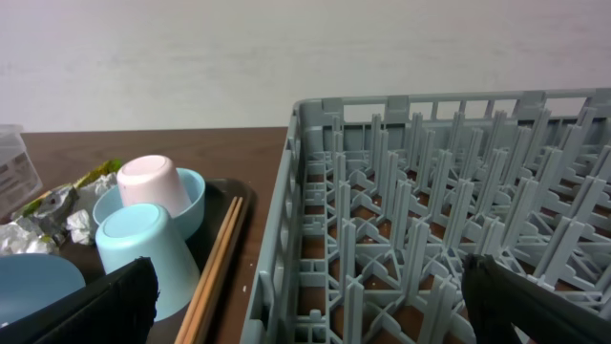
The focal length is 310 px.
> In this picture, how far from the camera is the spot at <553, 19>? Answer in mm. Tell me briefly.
The spot at <553, 19> sits 477 millimeters from the camera.
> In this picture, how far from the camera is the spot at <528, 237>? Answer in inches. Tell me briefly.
The spot at <528, 237> has a depth from the camera of 12.2 inches.
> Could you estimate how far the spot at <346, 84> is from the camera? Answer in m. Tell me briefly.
From the lens, the spot at <346, 84> is about 0.555 meters away.
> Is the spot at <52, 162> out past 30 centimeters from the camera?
Yes
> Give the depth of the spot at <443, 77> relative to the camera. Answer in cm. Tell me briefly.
Measured from the camera, the spot at <443, 77> is 53.3 centimeters away.
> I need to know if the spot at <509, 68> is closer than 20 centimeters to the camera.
No
